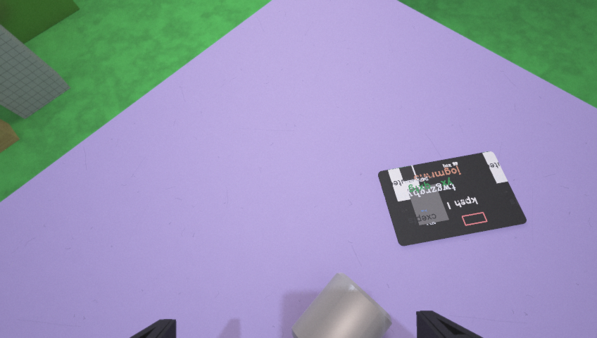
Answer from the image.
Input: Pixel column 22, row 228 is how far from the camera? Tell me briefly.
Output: It's about 8.3 inches away.
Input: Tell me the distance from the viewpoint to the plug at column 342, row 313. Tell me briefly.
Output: Approximately 6.1 inches.
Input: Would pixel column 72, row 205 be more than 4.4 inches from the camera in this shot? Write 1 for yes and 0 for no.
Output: 1
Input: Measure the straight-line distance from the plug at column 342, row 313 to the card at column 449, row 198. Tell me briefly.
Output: Estimated: 4.3 inches.
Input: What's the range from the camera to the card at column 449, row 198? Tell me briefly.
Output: Estimated at 7.8 inches.
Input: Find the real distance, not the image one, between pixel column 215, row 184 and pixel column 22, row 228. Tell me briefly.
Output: Close to 5.6 inches.
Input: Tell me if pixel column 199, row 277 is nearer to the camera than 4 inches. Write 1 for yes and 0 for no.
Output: 0
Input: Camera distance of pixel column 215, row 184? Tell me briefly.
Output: 8.5 inches from the camera.
